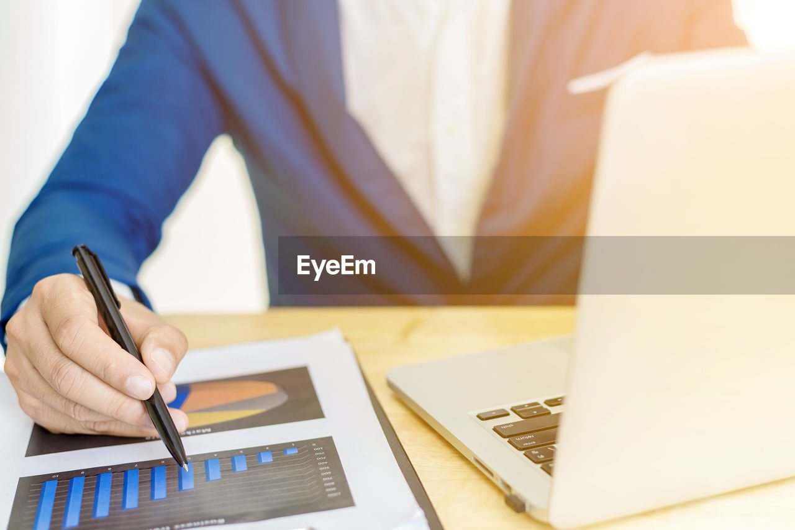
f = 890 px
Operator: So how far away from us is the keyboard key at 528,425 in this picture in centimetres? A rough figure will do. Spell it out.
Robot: Forty-five centimetres
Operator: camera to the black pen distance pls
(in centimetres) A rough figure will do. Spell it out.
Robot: Forty-six centimetres
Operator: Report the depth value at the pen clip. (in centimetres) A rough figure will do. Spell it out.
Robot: Forty-eight centimetres
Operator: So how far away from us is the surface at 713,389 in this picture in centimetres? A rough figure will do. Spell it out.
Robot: Thirty-seven centimetres
